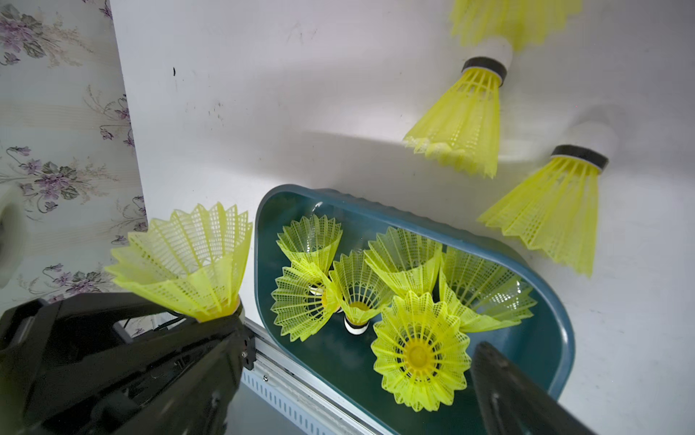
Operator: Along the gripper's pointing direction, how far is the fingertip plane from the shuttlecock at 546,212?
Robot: 5.8 centimetres
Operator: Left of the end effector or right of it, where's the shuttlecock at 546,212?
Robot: right
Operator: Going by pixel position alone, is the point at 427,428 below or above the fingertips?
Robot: below
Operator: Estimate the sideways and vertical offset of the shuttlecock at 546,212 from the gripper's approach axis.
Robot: 10.7 centimetres right and 3.0 centimetres up
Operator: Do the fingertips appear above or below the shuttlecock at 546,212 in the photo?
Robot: below
